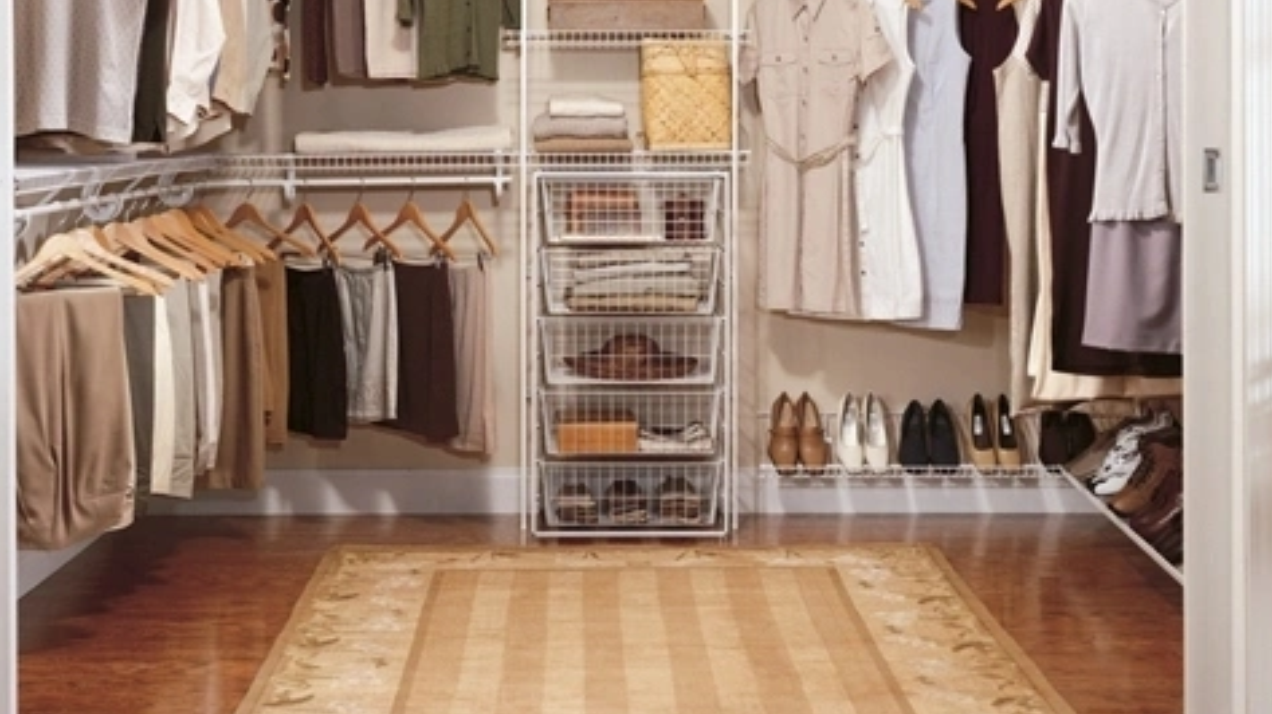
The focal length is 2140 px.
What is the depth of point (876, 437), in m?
6.590
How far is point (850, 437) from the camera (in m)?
6.559
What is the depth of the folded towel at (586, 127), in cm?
625.8
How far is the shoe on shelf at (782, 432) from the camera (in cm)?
655.1
